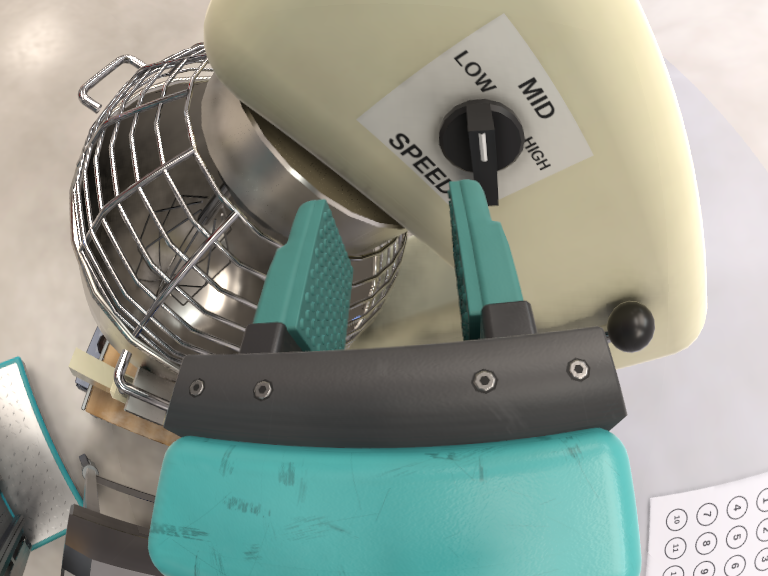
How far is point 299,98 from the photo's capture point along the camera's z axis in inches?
6.02

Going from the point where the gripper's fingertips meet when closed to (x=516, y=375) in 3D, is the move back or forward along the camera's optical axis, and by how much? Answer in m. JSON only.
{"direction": "back", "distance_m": 0.069}

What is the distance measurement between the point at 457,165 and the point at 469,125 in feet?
0.121

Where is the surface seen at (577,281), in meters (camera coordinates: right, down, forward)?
(0.141, -0.005, 0.238)

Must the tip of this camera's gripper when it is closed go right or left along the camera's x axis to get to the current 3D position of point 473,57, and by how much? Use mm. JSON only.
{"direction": "right", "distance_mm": 32}

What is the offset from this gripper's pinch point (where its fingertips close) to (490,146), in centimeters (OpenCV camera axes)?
(3.7, -3.4, -0.1)

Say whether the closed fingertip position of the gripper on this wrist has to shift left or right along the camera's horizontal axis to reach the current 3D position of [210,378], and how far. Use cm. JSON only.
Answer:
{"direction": "left", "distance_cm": 4.3}

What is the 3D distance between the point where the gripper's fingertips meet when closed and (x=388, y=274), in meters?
0.339

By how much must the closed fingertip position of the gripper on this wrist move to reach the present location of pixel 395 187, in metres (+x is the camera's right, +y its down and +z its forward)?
(0.002, -0.035, 0.066)

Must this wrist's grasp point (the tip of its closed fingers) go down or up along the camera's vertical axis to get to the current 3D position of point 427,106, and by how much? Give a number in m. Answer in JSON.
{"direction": "up", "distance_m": 0.061}

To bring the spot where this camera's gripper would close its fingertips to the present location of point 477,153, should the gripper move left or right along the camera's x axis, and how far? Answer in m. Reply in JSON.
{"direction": "right", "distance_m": 0.032}

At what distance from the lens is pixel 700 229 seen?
19.8 cm

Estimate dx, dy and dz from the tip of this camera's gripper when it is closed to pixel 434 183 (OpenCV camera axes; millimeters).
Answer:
(23, -35, 57)

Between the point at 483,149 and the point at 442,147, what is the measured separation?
3.2 cm

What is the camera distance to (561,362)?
60 millimetres

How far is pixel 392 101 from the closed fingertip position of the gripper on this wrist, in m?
0.066

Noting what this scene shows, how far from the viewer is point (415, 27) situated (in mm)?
118

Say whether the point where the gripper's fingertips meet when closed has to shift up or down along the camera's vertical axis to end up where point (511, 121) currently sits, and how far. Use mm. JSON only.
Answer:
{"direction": "up", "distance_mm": 51}

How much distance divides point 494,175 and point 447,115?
3.5 cm

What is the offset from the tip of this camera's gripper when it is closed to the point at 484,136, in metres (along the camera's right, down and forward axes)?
(0.034, -0.036, -0.005)
